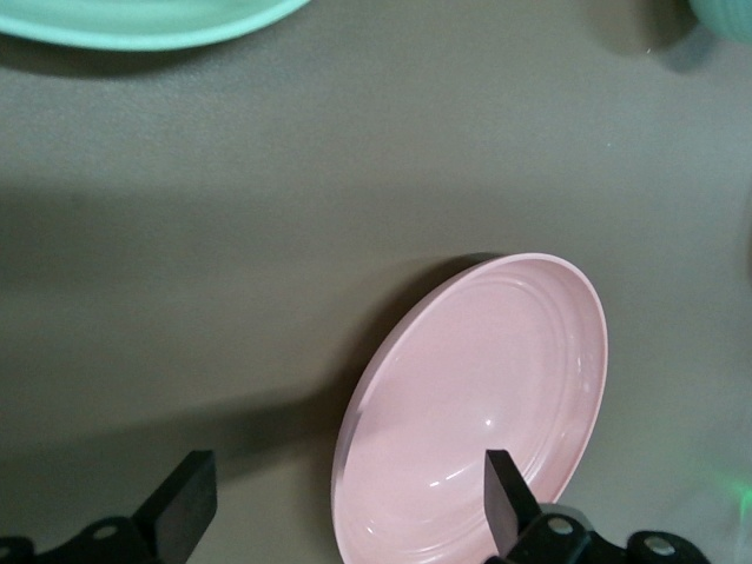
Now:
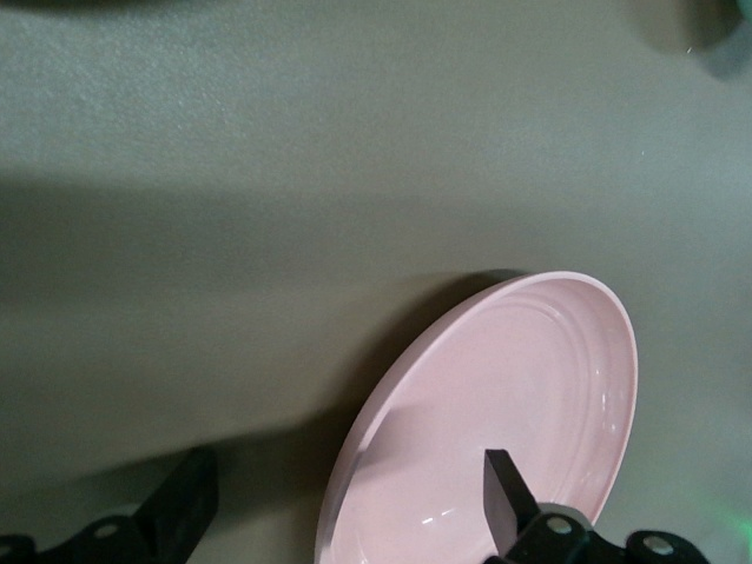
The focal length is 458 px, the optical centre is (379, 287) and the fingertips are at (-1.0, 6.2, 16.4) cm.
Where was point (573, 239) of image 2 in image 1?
[547, 224]
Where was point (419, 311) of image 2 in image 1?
[409, 291]
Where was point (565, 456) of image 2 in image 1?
[547, 413]
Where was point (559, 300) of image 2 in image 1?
[534, 278]
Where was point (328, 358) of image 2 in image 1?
[331, 336]
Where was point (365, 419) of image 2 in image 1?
[362, 388]
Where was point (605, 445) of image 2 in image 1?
[582, 402]
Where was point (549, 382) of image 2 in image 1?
[530, 349]
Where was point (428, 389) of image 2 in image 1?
[418, 358]
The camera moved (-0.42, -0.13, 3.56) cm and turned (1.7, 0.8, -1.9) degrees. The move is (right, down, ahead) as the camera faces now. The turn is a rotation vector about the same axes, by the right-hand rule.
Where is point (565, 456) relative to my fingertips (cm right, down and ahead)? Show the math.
Match in image 1: (547, 413)
Lens distortion: small
With the camera's turn undone = (547, 413) rotated by (-1.7, -0.8, 1.9) degrees = (537, 433)
Parallax in x = 537 − 565 = -28 px
Pixels from centre = 537 − 379 = 158 px
Depth = (focal length × move right − pixels from centre × move ahead) / parallax = (458 × (-0.42) − 158 × 3.56) / (-28) = (-192.36 − 562.48) / (-28) = -754.84 / (-28) = 27.0 cm
Right of the camera = (x − centre x) × depth / focal length = (565 − 379) × 27.0 / 458 = 11.0 cm
Down from the camera = (y − centre y) × depth / focal length = (456 − 287) × 27.0 / 458 = 10.0 cm
Offset = (right, down, depth) − fingertips = (11.0, 10.0, 27.0) − (-1.0, 6.2, 16.4) = (12.0, 3.8, 10.6) cm
Is that point where the fingertips would close? no
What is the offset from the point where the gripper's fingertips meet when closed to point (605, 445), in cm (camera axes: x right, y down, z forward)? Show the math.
Match in image 1: (582, 402)
Lens distortion: small
With the camera's turn undone = (582, 402) rotated by (-1.7, -0.8, 1.9) degrees = (572, 422)
Parallax in x = 572 − 605 = -33 px
Pixels from centre = 572 − 379 = 193 px
Depth = (focal length × move right − pixels from centre × move ahead) / parallax = (458 × (-0.42) − 193 × 3.56) / (-33) = (-192.36 − 687.08) / (-33) = -879.44 / (-33) = 26.6 cm
Right of the camera = (x − centre x) × depth / focal length = (605 − 379) × 26.6 / 458 = 13.1 cm
Down from the camera = (y − centre y) × depth / focal length = (445 − 287) × 26.6 / 458 = 9.2 cm
Offset = (right, down, depth) − fingertips = (13.1, 9.2, 26.6) − (-1.0, 6.2, 16.4) = (14.1, 3.0, 10.2) cm
Is that point where the fingertips would close? no
